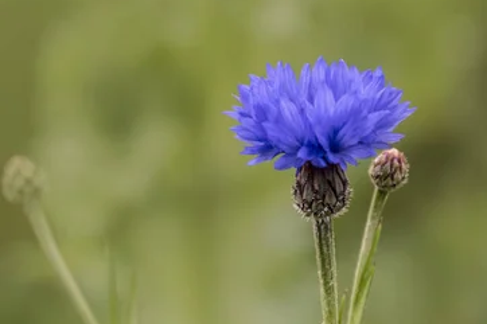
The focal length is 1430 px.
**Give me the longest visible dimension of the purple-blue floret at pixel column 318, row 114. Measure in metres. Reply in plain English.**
0.038 m or so.

